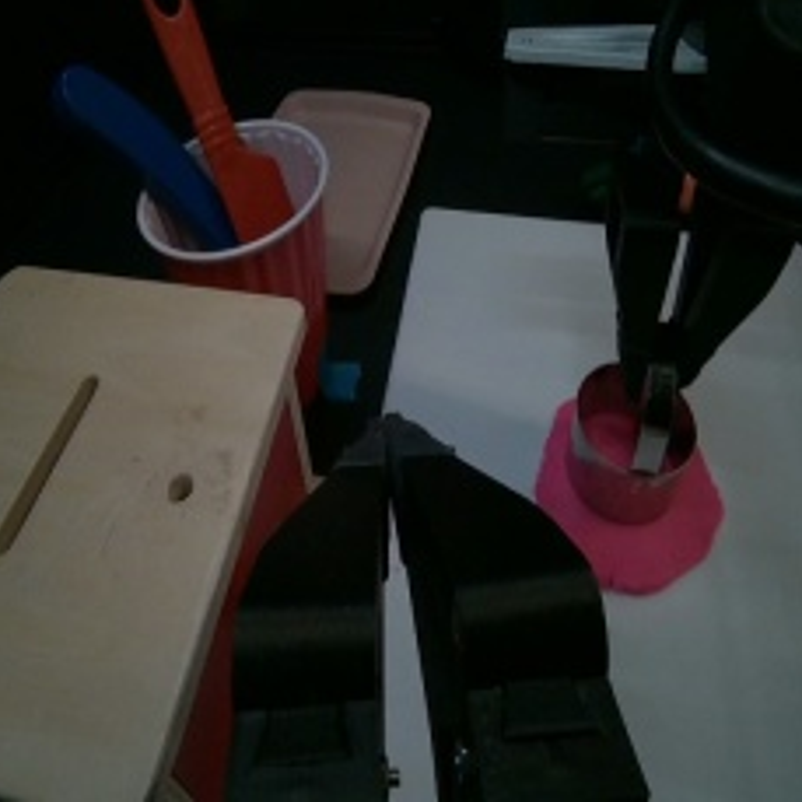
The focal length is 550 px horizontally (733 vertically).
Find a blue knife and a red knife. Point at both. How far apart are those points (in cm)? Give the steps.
Blue knife: pixel (120, 134), depth ≈ 25.7 cm
Red knife: pixel (180, 50), depth ≈ 27.5 cm
Difference across the image ≈ 4.3 cm
Depth difference = 27.5 - 25.7 = 1.8 cm
Total distance = sqrt(difference across the image^2 + depth difference^2) = sqrt(4.3^2 + 1.8^2) = 4.7 cm
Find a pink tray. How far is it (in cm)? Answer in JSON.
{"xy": [365, 169], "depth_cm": 45.4}
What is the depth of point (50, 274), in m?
0.247
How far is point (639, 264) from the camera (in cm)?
19.9
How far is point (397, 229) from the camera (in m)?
0.409
